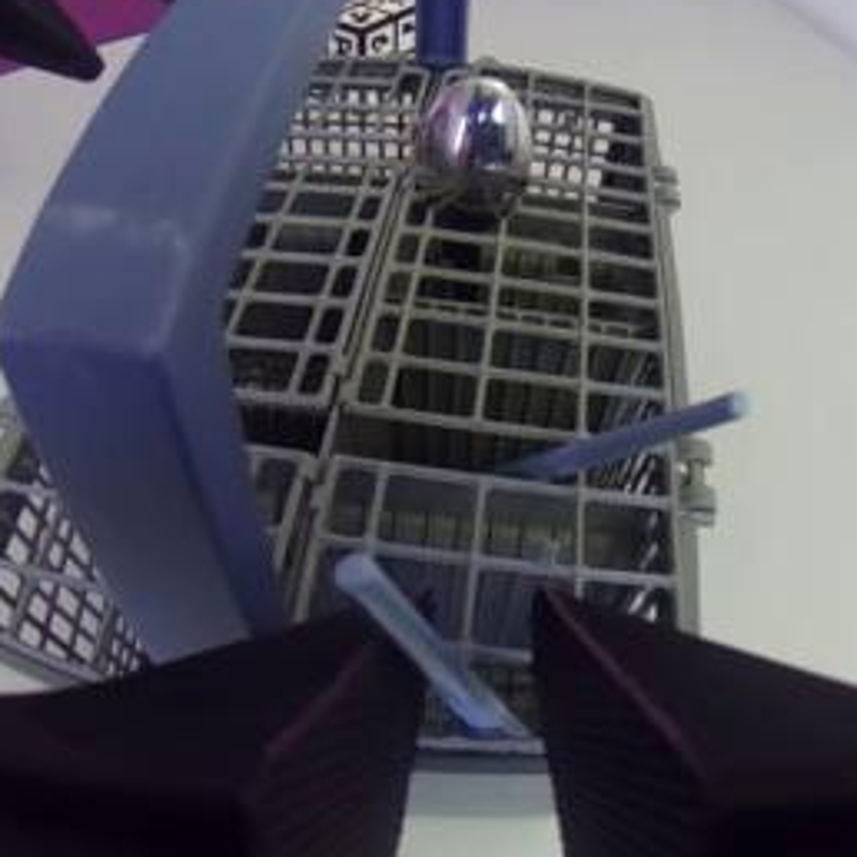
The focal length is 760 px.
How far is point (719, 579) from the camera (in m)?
0.27
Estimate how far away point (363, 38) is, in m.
0.39
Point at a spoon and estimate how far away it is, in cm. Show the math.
Pixel: (470, 131)
Edge pixels: (416, 135), (530, 154)
Size in pixels = sqrt((530 - 416)^2 + (154 - 135)^2) = 116 px
True size: about 3.0 cm
Depth = focal length * true size / size in pixels = 760 * 3.0 / 116 = 19.7 cm
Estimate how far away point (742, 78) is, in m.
0.52
